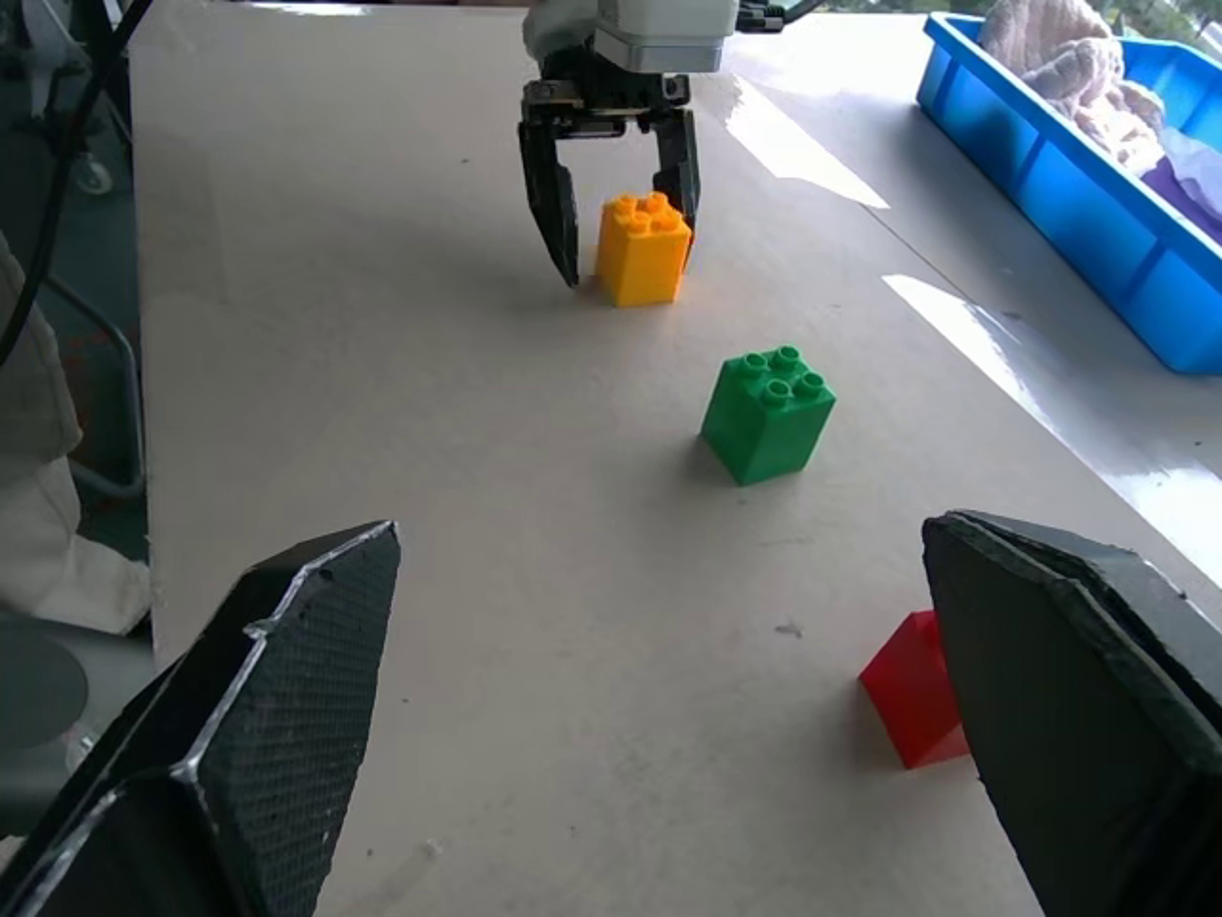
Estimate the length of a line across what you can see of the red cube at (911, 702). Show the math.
Real size ≈ 3.6 cm
Edges: (894, 632), (926, 764)
Apparent size = √((926 - 894)² + (764 - 632)²) = 136 px
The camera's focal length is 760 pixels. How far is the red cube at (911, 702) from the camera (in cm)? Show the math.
Depth = focal length · real size / apparent size = 760 · 3.6 / 136 = 20.1 cm
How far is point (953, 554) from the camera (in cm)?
9.2
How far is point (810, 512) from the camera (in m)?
0.271
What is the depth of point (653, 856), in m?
0.183
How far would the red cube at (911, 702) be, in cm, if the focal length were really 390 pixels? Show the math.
Depth = focal length · real size / apparent size = 390 · 3.6 / 136 = 10.3 cm
